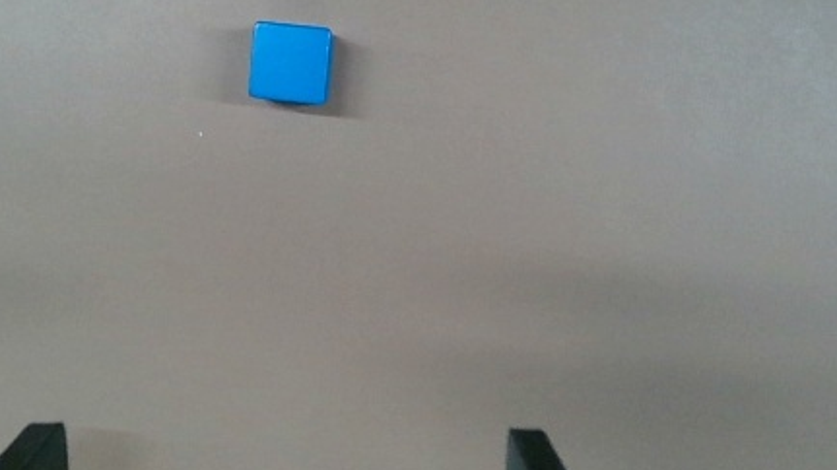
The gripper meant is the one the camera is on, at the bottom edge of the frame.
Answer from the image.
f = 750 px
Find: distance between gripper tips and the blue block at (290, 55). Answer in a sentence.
The straight-line distance between the gripper tips and the blue block at (290, 55) is 13.7 inches.
